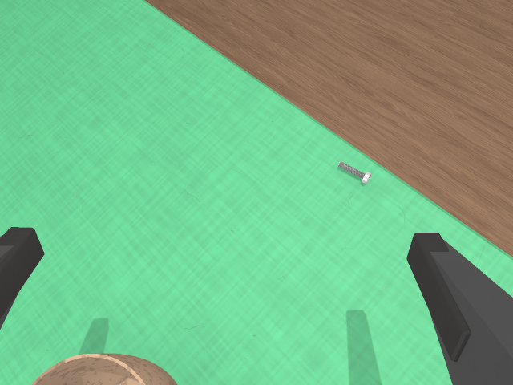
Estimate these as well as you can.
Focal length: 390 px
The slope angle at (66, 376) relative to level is 87 deg.
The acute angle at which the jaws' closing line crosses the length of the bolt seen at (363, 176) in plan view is 34 deg.
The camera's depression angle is 67 deg.
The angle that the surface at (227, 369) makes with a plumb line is 90 deg.
